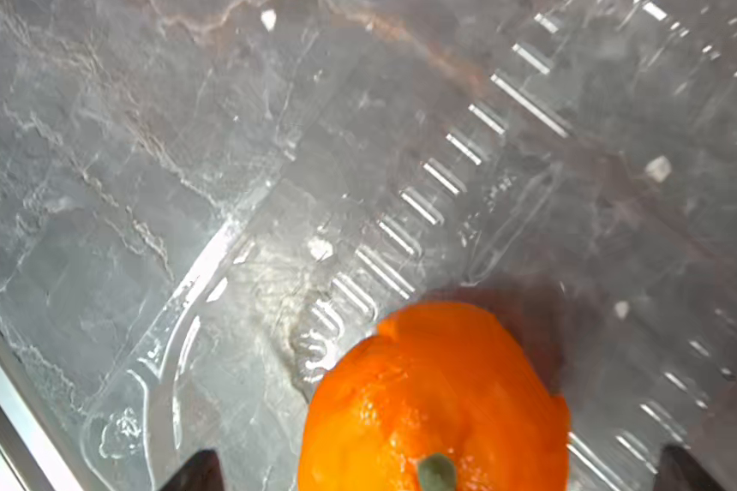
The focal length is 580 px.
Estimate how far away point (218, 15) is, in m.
0.216
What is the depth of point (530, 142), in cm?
19.4
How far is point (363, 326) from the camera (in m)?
0.197
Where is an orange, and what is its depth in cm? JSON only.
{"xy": [432, 469], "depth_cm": 12.8}
